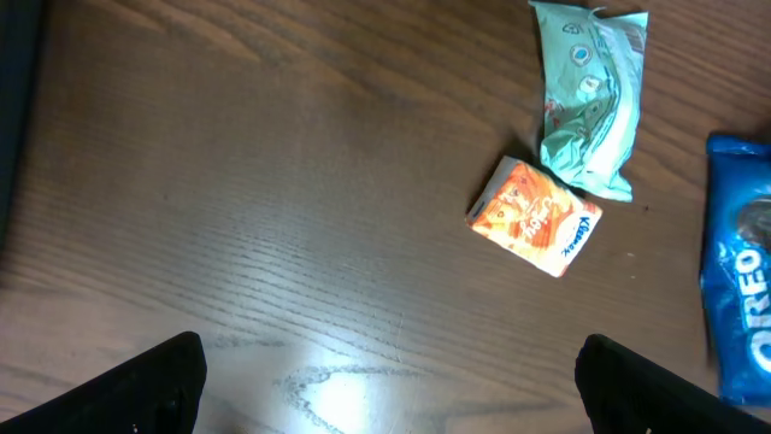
Prompt: Am I right that the orange packet at (528, 215) is wider than 0.1 m? Return JSON.
Response: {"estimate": false}

